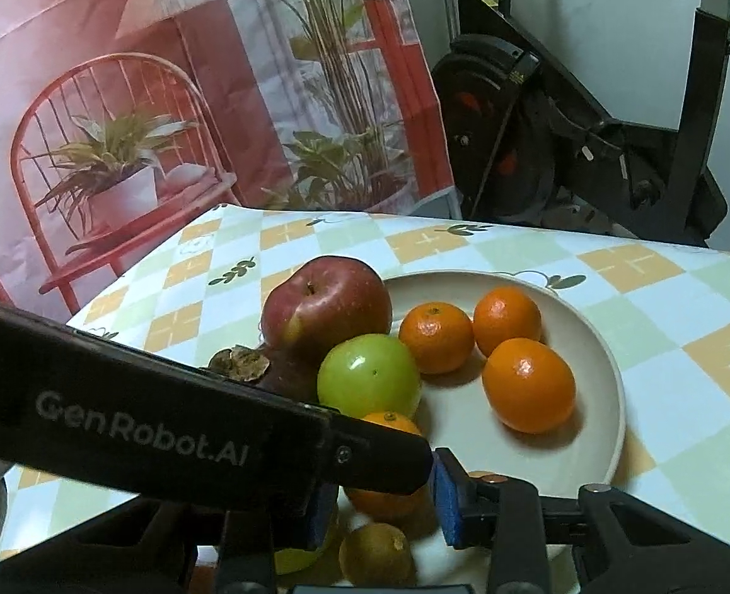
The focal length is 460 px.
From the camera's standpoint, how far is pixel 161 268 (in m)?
0.458

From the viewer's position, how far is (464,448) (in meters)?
0.181

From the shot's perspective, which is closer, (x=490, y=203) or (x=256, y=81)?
(x=256, y=81)

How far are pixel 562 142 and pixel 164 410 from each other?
92.8 cm

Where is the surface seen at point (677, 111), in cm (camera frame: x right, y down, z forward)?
(64.6, -40.9, 77.7)

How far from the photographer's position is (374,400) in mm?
177

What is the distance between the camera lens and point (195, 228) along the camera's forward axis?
21.00 inches

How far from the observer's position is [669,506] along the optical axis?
0.435ft

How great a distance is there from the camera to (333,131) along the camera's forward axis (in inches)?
35.57

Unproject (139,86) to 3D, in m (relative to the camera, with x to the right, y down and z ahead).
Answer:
(-0.392, -0.373, 0.697)

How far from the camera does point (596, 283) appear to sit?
0.821ft

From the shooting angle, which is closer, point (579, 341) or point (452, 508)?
point (452, 508)

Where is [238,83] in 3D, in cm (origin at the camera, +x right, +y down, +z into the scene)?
(-23.2, -39.6, 78.3)

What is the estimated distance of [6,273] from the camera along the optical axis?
2.238ft

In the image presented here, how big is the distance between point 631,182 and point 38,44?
105.5 centimetres

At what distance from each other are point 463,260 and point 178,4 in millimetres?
727

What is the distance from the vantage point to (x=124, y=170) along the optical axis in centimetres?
74.3

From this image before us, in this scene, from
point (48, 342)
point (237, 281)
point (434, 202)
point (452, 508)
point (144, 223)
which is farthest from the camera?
point (434, 202)

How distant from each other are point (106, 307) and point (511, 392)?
41.0 centimetres

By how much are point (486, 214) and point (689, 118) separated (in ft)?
2.024

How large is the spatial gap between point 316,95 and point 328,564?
0.866 metres

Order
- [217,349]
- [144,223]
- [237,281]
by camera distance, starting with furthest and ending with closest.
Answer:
1. [144,223]
2. [237,281]
3. [217,349]

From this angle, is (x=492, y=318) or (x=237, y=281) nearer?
(x=492, y=318)
